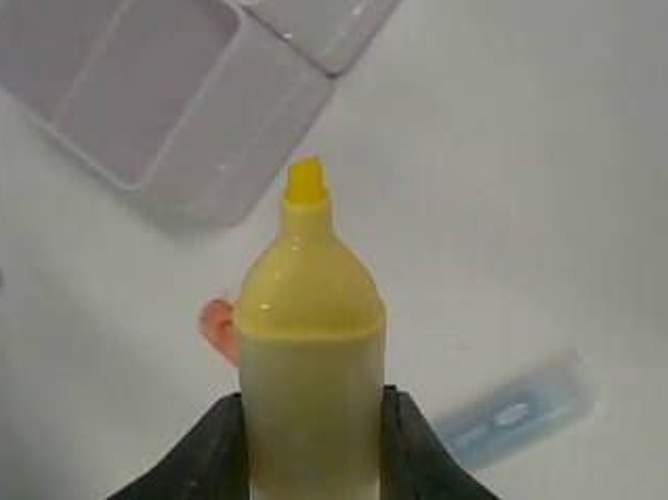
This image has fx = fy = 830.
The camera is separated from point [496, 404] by thirteen inches.
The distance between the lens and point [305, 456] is five inches.
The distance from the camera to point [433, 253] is fourteen inches.
